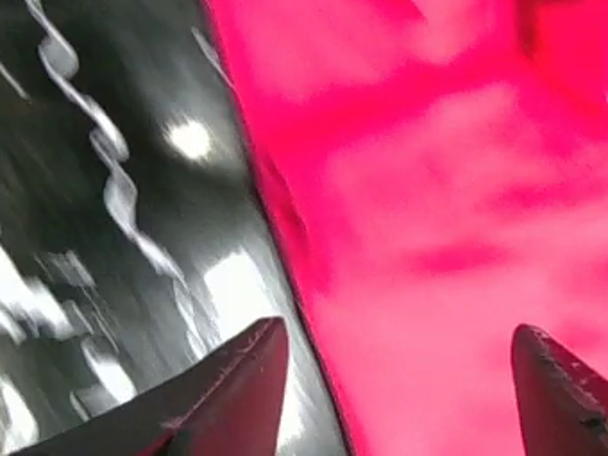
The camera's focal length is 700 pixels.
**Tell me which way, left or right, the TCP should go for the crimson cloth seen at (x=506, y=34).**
To line up with the crimson cloth seen at (x=506, y=34), the gripper must shift right.

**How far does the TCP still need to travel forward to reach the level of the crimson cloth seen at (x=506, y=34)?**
The along-axis distance from the fingertips to the crimson cloth seen at (x=506, y=34) works out to 112 millimetres.

